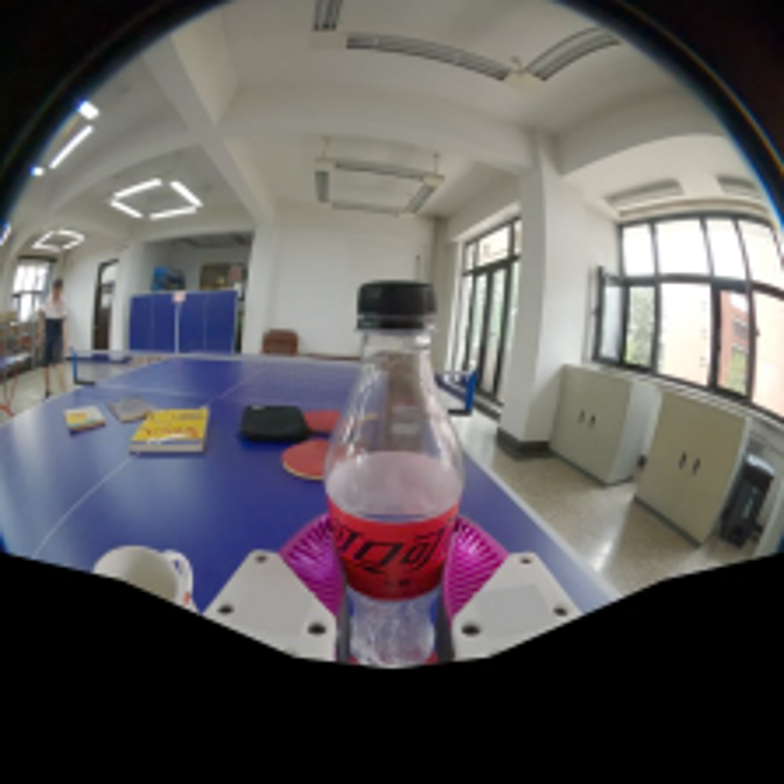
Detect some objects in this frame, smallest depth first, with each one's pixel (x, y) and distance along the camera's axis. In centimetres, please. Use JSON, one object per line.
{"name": "yellow book", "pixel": [162, 428], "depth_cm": 56.1}
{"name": "red table tennis paddle", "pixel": [306, 460], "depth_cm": 56.9}
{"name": "black case", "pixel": [257, 421], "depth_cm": 71.6}
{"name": "red table tennis paddle", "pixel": [323, 421], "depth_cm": 80.4}
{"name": "gray cabinet", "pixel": [600, 425], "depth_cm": 221.3}
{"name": "brown chair", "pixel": [278, 341], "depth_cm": 554.0}

